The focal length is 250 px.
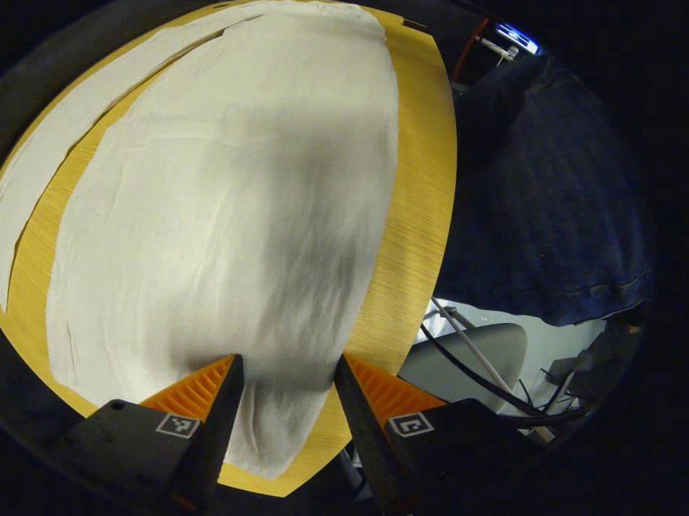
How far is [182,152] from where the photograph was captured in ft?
0.468

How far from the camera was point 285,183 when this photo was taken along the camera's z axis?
0.516 feet

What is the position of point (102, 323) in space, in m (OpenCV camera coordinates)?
(-0.188, 0.062, 0.117)

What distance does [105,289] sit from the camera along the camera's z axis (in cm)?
12.1

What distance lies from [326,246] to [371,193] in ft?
0.187

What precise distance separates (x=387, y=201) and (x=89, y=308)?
264mm

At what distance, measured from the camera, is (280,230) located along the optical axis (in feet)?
0.493

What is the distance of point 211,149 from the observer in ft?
0.482

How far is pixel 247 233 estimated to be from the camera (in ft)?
0.476

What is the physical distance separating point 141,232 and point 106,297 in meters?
0.069

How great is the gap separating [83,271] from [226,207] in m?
0.150

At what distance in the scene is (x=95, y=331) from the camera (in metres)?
0.114

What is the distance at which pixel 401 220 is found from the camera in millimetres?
177

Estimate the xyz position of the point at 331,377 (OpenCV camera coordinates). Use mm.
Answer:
(-5, 91, 148)

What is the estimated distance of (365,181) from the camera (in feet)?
0.562

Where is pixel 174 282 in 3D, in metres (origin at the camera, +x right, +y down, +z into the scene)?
(-0.111, 0.019, 0.133)

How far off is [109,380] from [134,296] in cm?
9.5

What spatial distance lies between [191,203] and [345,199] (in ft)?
0.354
